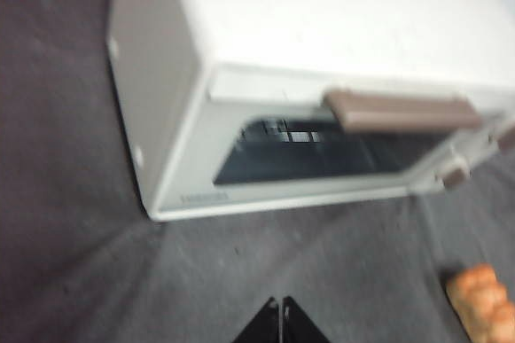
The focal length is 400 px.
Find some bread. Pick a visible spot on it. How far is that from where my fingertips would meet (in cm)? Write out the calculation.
Where the fingertips would meet: at (284, 309), depth ≈ 12.3 cm
Bread: at (496, 330), depth ≈ 41.4 cm
Forward = object depth - fingertip depth = 41.4 - 12.3 = 29.1 cm
Right of the fingertips ≈ 21.9 cm
Down from the fingertips ≈ 9.0 cm
Distance = sqrt(forward^2 + right^2 + down^2) = sqrt(29.1^2 + 21.9^2 + 9.0^2) = 37.5 cm
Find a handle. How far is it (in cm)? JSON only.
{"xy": [360, 113], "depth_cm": 24.8}
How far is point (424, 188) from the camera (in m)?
0.506
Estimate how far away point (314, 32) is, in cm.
24.5
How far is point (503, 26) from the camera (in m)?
0.389
